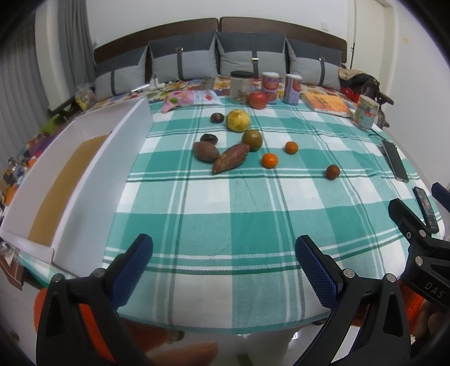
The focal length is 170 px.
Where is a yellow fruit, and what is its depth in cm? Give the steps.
Pixel: (238, 120)
Edges: (225, 121), (250, 121)
Apparent size = 250 − 225 = 25 px
Real size ≈ 6.3 cm
Distance from the camera = focal length × real size / apparent size = 170 × 6.3 / 25 = 42.8 cm
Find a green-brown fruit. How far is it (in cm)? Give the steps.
Pixel: (252, 139)
Edges: (245, 131), (260, 147)
Apparent size = √((260 − 245)² + (147 − 131)²) = 22 px
Real size ≈ 4.8 cm
Distance from the camera = focal length × real size / apparent size = 170 × 4.8 / 22 = 37.1 cm
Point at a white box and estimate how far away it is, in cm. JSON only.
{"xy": [93, 180], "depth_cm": 21.5}
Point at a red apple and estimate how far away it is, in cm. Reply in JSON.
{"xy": [258, 100], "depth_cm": 52.0}
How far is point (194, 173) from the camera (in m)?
0.341
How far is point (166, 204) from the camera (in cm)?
29.0
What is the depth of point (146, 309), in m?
0.172
